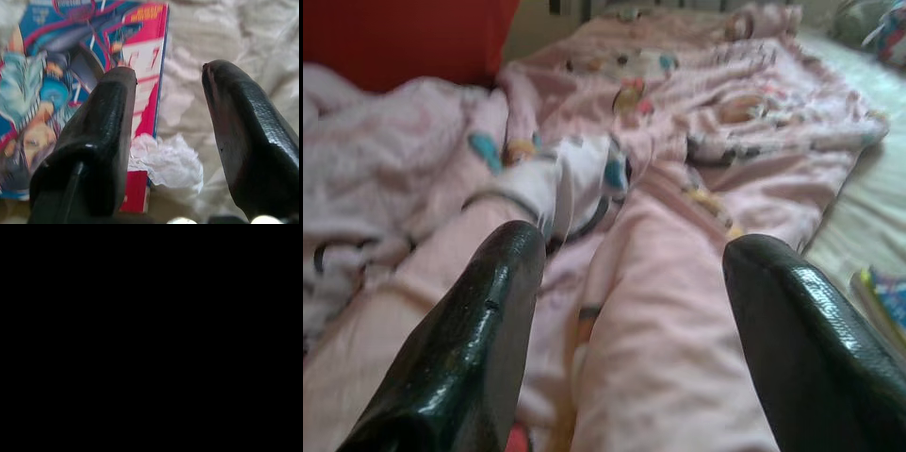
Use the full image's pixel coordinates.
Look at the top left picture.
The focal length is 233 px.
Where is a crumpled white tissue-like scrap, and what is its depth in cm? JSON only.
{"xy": [167, 161], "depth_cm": 17.8}
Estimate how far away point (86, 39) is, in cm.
23.3
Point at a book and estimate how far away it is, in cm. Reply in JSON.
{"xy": [66, 81], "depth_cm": 20.9}
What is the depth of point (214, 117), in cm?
8.9
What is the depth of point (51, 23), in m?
0.24
